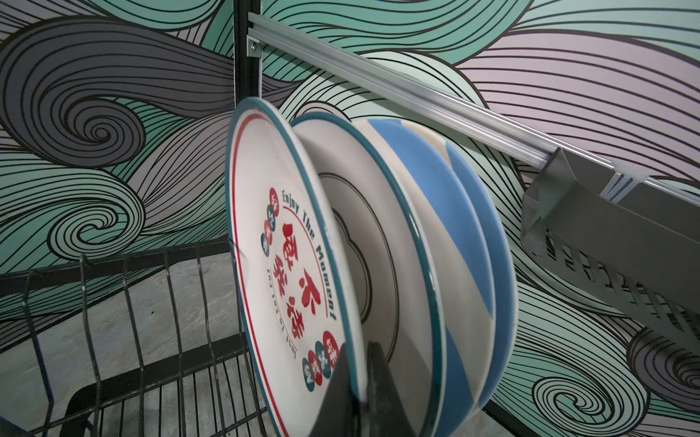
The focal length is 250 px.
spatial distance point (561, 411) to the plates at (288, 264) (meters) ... 0.522
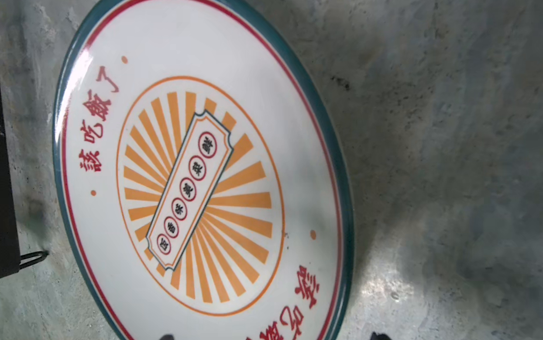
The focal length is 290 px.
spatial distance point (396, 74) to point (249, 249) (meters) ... 0.100
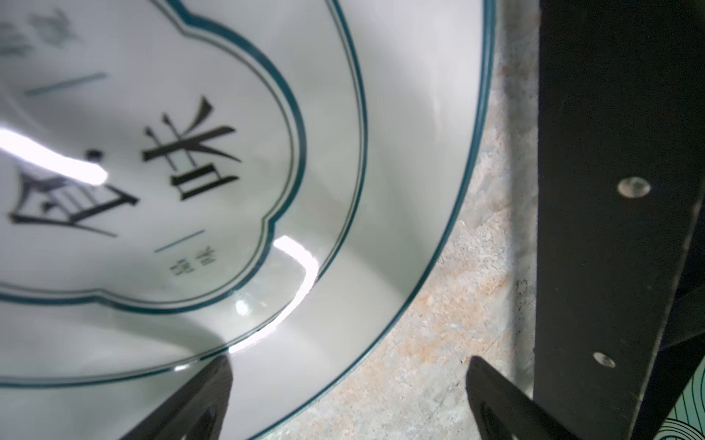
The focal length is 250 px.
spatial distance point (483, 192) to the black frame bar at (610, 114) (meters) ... 0.061
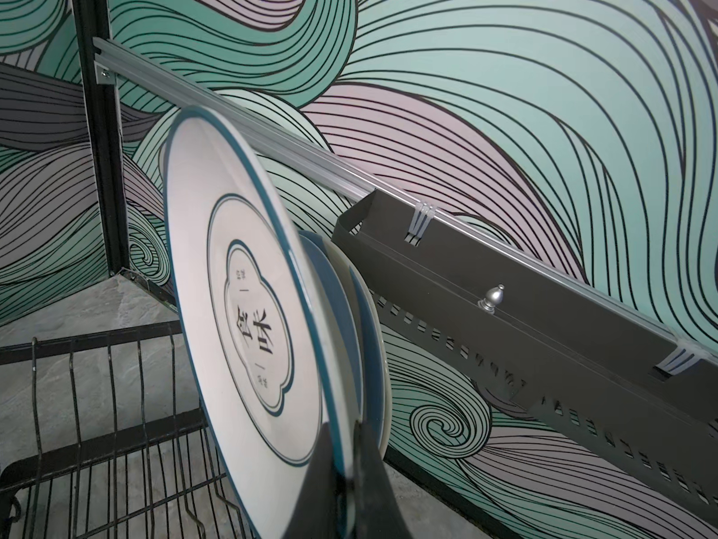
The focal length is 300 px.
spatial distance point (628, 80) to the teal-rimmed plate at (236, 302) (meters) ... 0.359
